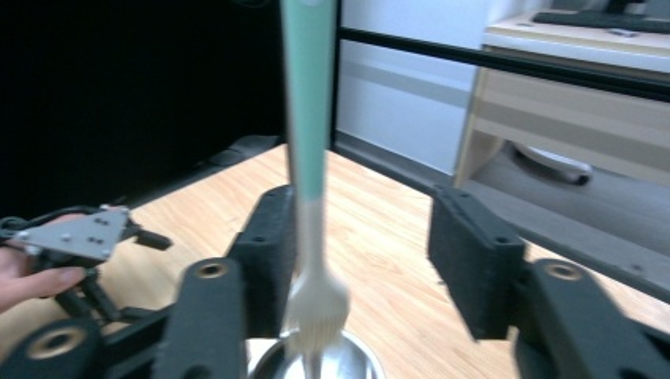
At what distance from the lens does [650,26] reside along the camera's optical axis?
3.804 ft

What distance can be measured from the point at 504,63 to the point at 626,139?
544mm

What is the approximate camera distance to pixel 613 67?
3.508 ft

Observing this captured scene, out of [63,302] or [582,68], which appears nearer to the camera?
[63,302]

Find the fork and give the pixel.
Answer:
(312, 180)

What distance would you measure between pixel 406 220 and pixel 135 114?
3.587 feet

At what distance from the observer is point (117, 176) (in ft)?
4.085

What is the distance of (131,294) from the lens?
436mm

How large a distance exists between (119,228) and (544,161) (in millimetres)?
1943

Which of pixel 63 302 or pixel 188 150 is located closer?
pixel 63 302

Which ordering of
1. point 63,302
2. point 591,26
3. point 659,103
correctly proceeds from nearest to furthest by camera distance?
point 63,302 < point 659,103 < point 591,26

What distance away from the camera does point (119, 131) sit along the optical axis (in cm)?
119.3

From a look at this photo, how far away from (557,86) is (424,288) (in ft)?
3.779

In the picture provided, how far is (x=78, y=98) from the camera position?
1.060 metres

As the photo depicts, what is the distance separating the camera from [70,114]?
106.0cm

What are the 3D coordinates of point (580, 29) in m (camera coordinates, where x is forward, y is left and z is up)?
(1.236, -0.899, 0.587)

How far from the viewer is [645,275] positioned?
1.240m

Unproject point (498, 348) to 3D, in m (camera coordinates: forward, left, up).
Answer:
(0.382, -0.185, -0.177)
